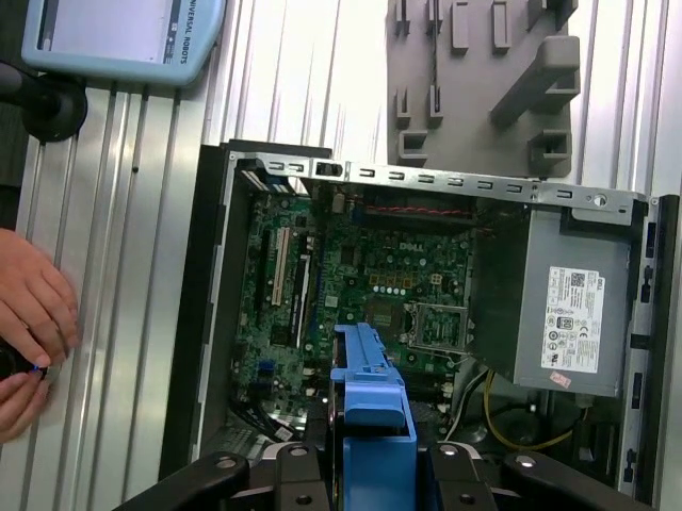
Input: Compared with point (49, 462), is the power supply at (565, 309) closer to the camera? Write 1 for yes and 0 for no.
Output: 1
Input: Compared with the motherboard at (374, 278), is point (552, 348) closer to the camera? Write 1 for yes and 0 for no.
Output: 1
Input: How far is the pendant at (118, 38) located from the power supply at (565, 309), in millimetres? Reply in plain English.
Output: The 3D distance between the pendant at (118, 38) and the power supply at (565, 309) comes to 542 millimetres.
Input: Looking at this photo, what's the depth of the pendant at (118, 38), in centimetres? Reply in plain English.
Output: The z-distance from the camera to the pendant at (118, 38) is 48.2 centimetres.
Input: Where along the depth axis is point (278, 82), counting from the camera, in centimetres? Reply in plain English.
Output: Along the camera's viewing axis, point (278, 82) is 50.3 centimetres out.
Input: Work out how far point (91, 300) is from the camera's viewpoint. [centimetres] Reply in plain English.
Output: The distance between the lens and point (91, 300) is 50.2 centimetres.
